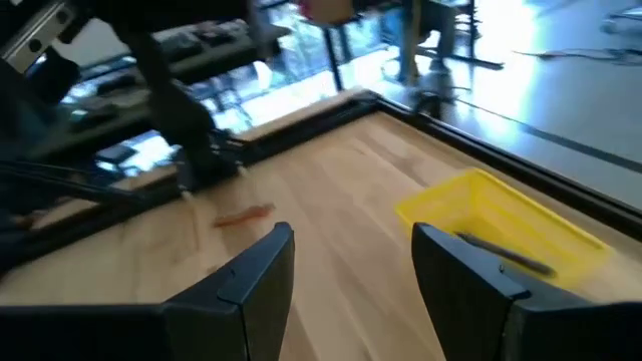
required lateral move for the yellow bin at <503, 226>:
right
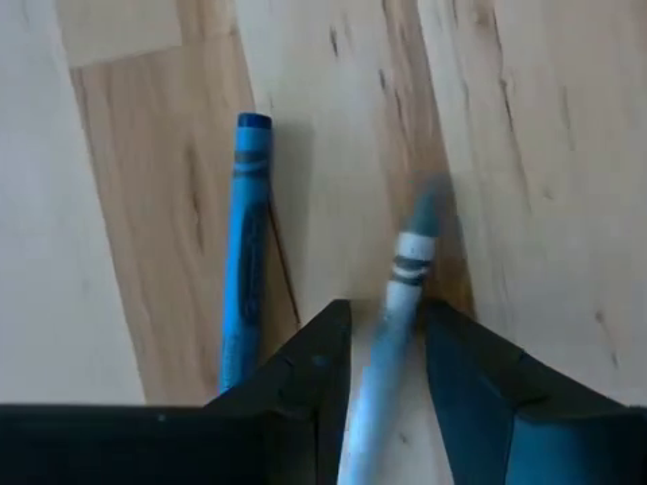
required lateral move for the blue crayon at <245, 256>:
left
